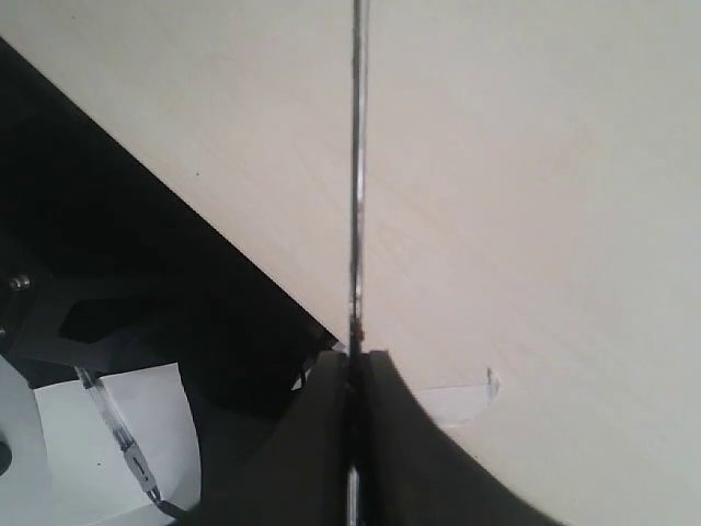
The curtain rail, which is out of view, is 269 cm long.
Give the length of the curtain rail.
269 cm

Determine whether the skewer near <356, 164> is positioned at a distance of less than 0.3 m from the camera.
yes

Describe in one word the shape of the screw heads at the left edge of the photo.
round

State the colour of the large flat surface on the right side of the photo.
The surface is a pale cream colour.

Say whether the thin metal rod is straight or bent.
straight

